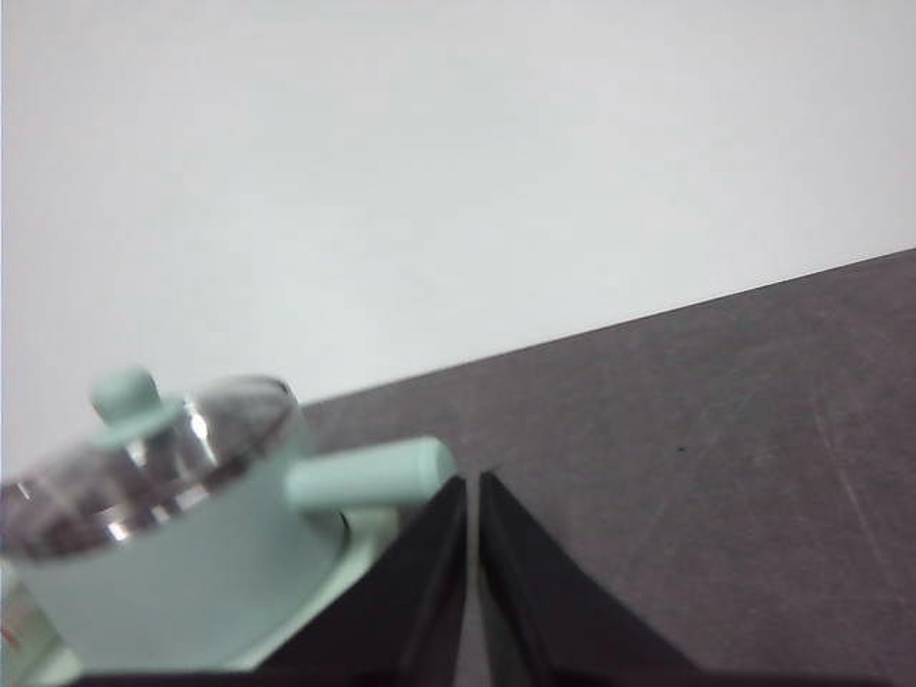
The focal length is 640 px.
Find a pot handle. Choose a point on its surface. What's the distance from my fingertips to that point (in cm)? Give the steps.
Where the fingertips would meet: at (474, 496), depth ≈ 12.3 cm
Pot handle: at (398, 473), depth ≈ 31.1 cm
Forward = object depth - fingertip depth = 31.1 - 12.3 = 18.8 cm
Right of the fingertips ≈ -3.5 cm
Down from the fingertips ≈ 3.4 cm
Total distance = √(forward² + right² + down²) = √(18.8² + (-3.5)² + 3.4²) = 19.4 cm
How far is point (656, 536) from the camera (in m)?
0.389
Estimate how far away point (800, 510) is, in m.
0.374
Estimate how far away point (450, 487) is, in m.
0.116
